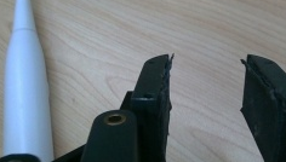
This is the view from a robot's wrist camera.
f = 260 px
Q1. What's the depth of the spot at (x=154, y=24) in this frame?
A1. 20.1 cm

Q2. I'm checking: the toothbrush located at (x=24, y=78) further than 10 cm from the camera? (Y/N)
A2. Y

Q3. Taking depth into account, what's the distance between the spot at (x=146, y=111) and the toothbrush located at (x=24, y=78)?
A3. 12.8 cm

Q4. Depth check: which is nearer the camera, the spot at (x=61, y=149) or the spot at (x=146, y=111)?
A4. the spot at (x=146, y=111)

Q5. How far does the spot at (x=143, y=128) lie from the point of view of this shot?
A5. 7.8 cm

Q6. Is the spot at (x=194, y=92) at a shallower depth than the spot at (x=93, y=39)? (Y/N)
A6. Y

